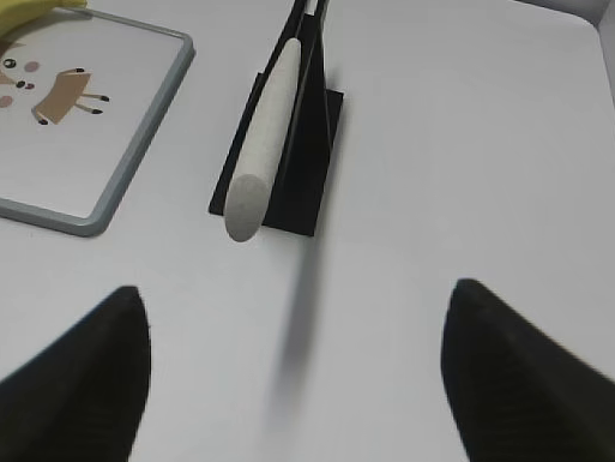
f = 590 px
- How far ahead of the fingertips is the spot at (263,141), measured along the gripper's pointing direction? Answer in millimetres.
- It's 153 mm.
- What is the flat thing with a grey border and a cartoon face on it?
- It looks like a shallow tray or board with rounded corners.
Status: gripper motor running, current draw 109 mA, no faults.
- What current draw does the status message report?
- The reported current draw is 109 mA.
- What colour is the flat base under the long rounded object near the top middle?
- The base is black.
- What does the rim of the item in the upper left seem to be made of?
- Probably plastic
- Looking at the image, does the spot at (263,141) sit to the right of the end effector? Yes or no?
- no
